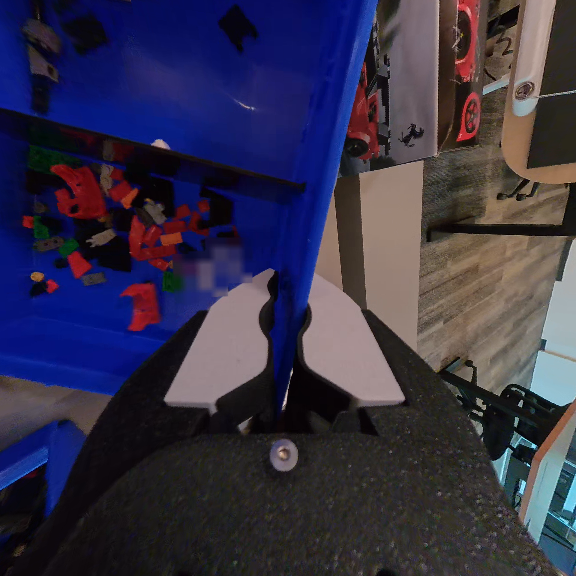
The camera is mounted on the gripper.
From the viewpoint of this photo, the spot at pixel x=309, y=367 is 7 cm away.
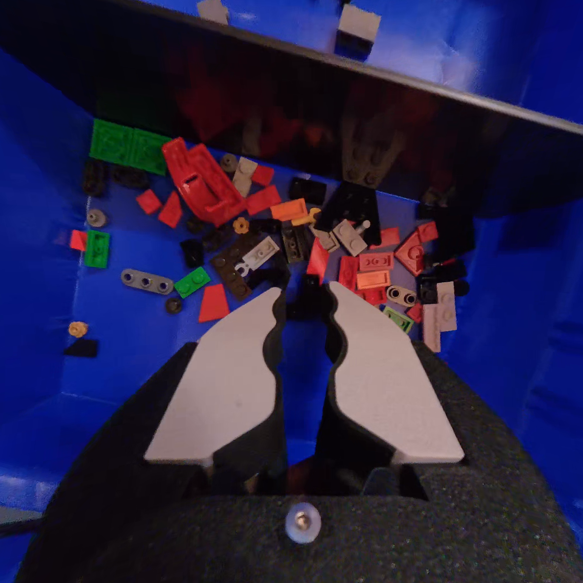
From the viewpoint of this photo, the spot at pixel x=242, y=39 is 7 cm away.
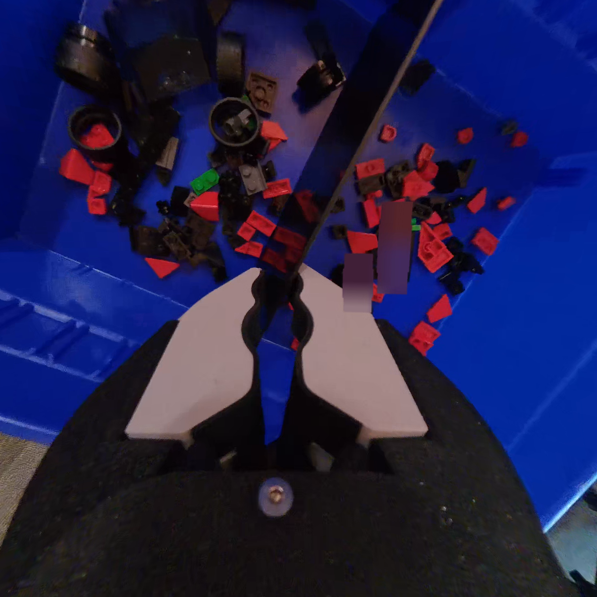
From the viewpoint of this photo, the spot at pixel x=131, y=320 is 15 cm away.
